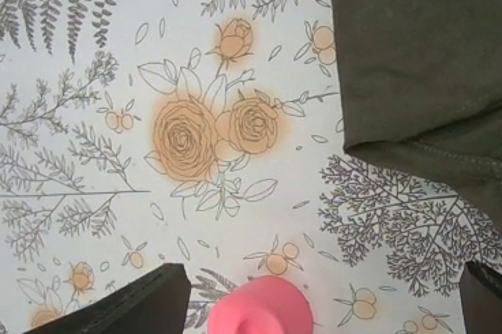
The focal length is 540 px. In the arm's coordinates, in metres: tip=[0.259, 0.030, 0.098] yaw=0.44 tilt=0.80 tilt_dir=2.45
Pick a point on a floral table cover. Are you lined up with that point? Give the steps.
Floral table cover: pixel (116, 90)
Where the gripper would land if lowered straight down: (409, 220)
Offset right in the image ≈ -0.158 m
Offset up in the image ≈ 0.058 m
Image right, in the arm's axes = (cos(yaw), sin(yaw)) = (cos(0.44), sin(0.44)) = (0.905, 0.426)
Image up, in the arm's axes = (-sin(yaw), cos(yaw)) = (-0.426, 0.905)
Move = offset right · image right + offset up · image up = -0.158 · (0.905, 0.426) + 0.058 · (-0.426, 0.905) = (-0.168, -0.015) m
Goal = tip + move = (0.259, 0.030) + (-0.168, -0.015) = (0.091, 0.015) m
Length of the move = √((-0.168)² + (-0.015)²) = 0.169 m
Lined up (within 0.02 m)? 0.169 ≥ 0.02, so no
